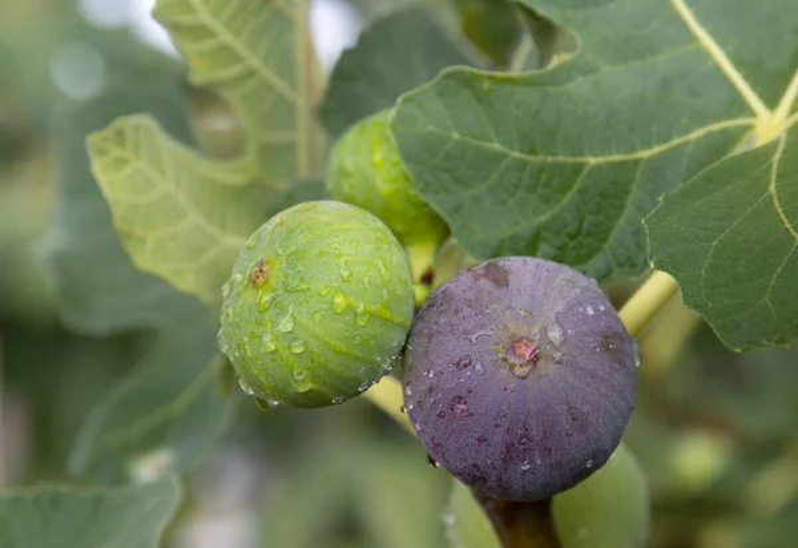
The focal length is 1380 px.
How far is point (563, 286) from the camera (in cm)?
28.5
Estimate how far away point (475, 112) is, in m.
0.330
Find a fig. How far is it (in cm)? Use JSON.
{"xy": [520, 377], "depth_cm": 27.5}
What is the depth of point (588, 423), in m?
0.278
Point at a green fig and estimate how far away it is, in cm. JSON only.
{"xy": [317, 305], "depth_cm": 27.8}
